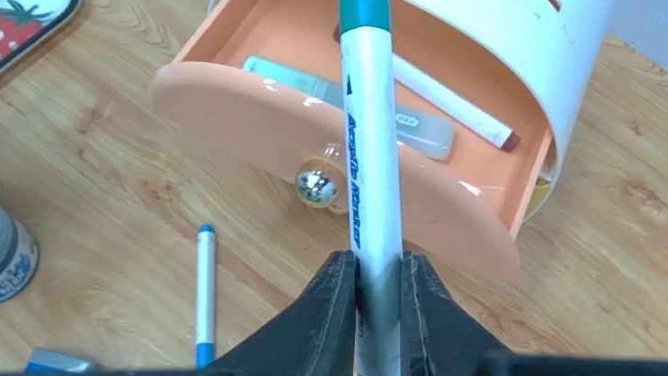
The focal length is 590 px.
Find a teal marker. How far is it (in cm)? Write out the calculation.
Position in the image: (368, 77)
Edge pixels: (346, 153), (398, 151)
Span in the image = √((398 − 346)² + (153 − 151)²) = 52 px
Actual span ≈ 1.2 cm
Depth = focal length × actual span / span in the image = 590 × 1.2 / 52 = 13.6 cm
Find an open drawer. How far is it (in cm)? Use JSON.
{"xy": [251, 132], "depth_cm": 27.9}
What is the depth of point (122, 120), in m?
0.495
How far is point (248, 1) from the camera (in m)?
0.323
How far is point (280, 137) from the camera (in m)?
0.273
